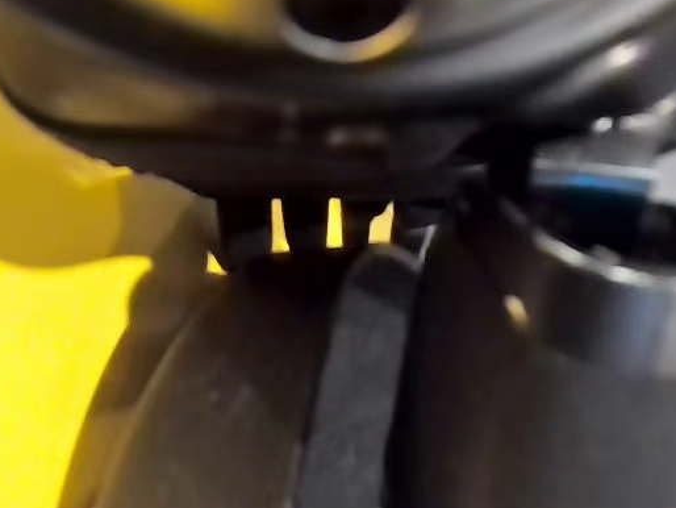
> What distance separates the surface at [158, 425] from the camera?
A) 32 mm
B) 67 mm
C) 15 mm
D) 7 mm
B
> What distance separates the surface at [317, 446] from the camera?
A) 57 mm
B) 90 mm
A
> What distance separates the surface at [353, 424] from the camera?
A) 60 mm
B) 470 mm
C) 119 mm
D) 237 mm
A
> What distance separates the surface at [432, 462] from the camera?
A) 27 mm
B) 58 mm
B
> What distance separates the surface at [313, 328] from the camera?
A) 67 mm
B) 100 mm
A
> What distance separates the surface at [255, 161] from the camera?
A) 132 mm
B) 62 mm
B
